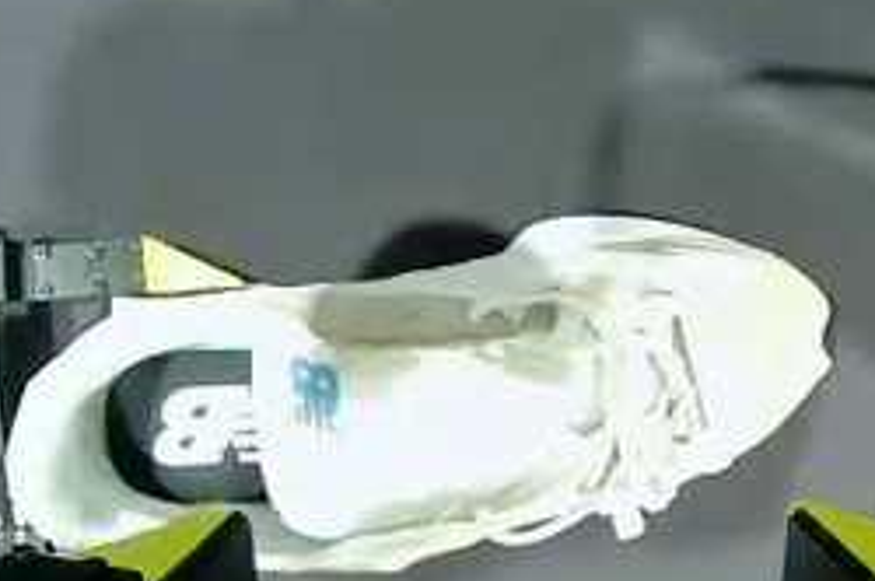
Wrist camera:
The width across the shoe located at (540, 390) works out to 81 millimeters.
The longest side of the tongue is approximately 94 millimeters.
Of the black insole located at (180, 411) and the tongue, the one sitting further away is the black insole.
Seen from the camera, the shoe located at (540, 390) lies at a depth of 214 millimeters.
